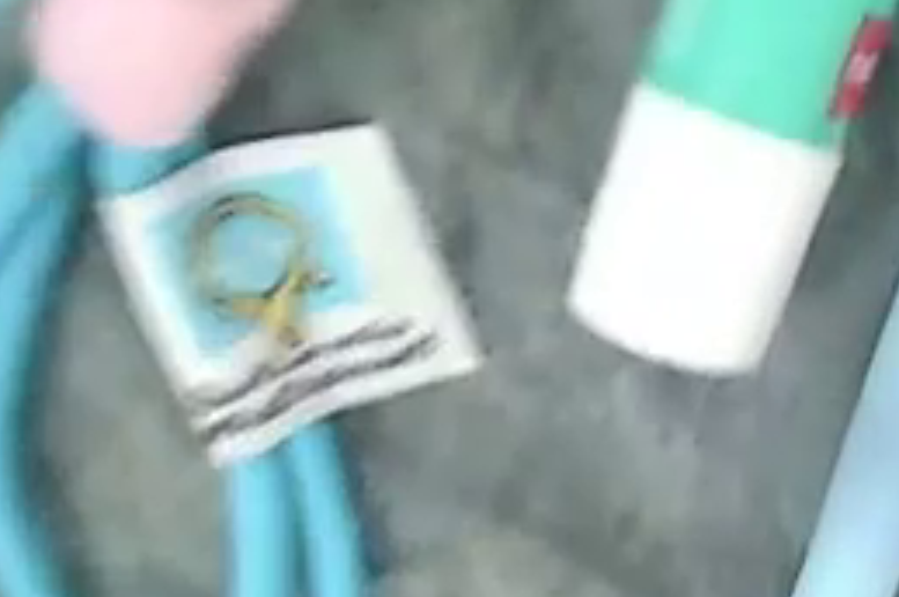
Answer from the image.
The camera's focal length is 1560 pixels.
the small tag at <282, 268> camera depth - 15.9 cm.
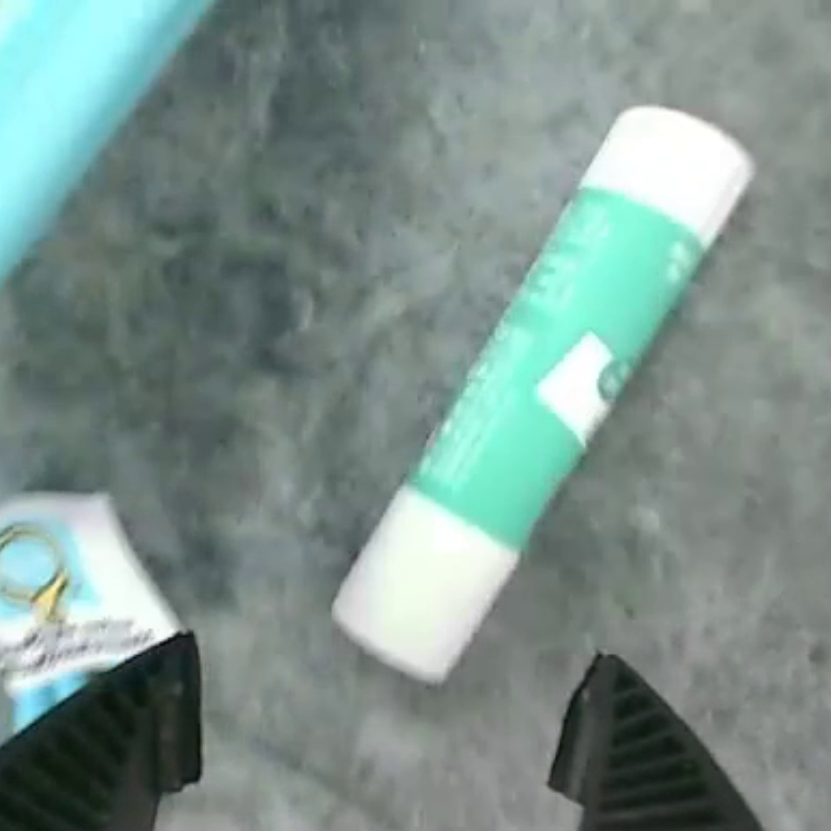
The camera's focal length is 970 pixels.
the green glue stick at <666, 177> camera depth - 13.0 cm.
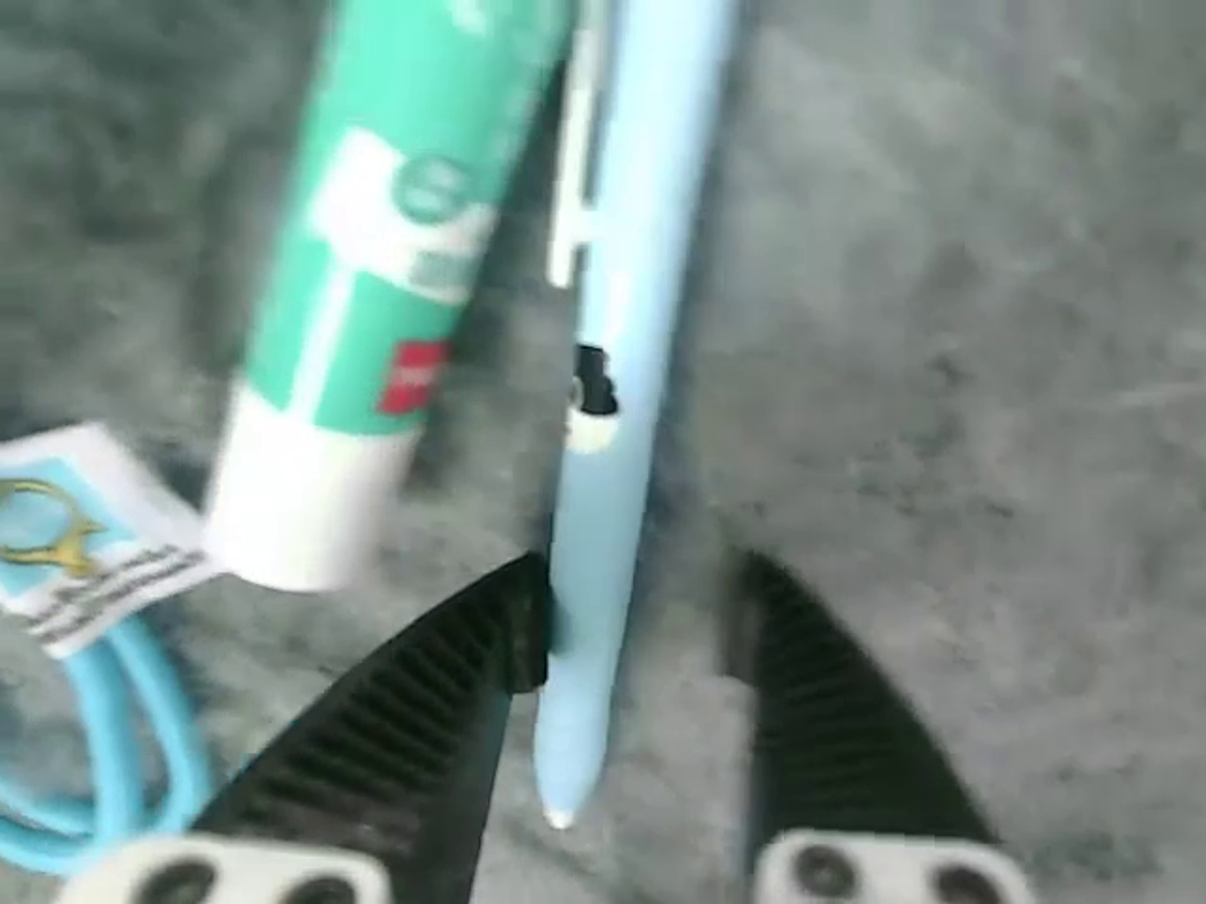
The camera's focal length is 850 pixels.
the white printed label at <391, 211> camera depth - 7.8 cm.
